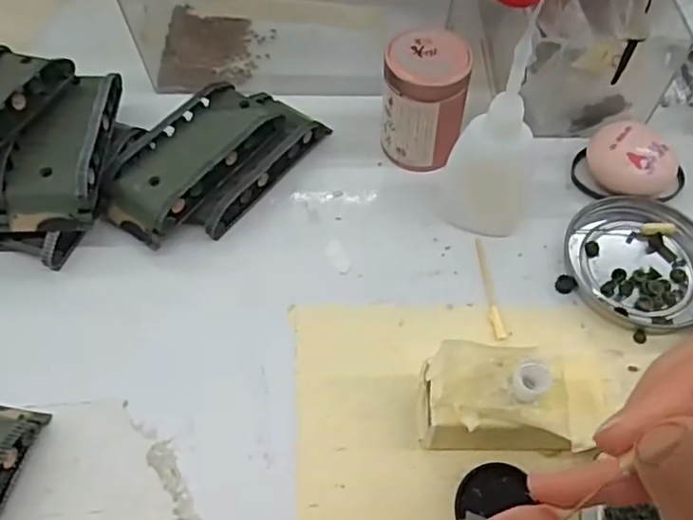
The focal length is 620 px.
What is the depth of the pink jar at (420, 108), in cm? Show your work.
Edge pixels: (429, 28), (423, 171)
Actual size ≈ 7.8 cm
Size in the image = √((429 − 423)² + (171 − 28)²) = 143 px
Depth = focal length × actual size / size in the image = 620 × 7.8 / 143 = 33.8 cm
